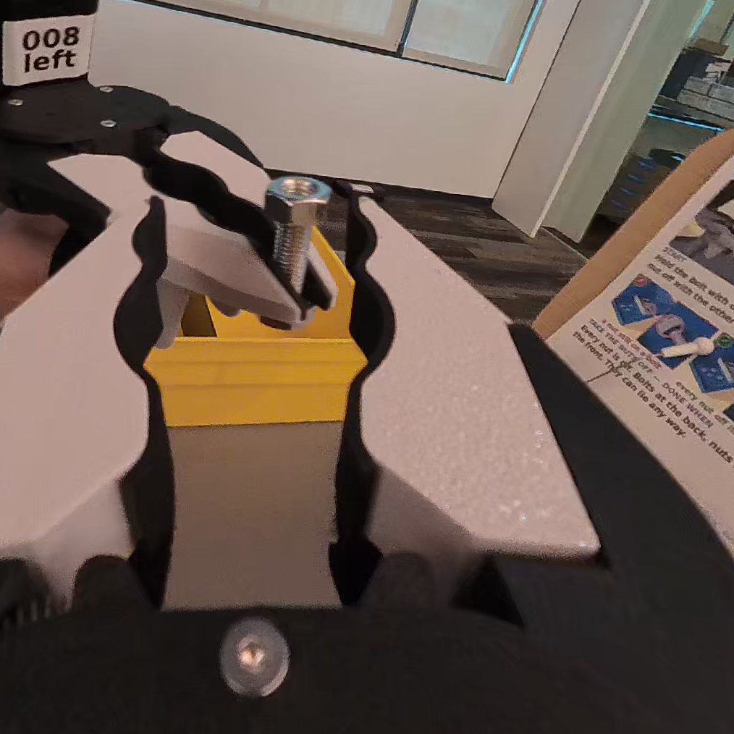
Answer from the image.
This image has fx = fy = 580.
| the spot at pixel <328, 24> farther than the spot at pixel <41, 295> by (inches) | 102.1 |
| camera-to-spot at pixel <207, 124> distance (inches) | 8.6 |
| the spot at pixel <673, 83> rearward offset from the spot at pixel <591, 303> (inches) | 109.8 |
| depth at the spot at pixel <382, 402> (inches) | 3.3 |
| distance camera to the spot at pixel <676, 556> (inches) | 2.9 |
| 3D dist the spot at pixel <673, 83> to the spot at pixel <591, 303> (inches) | 137.8 |
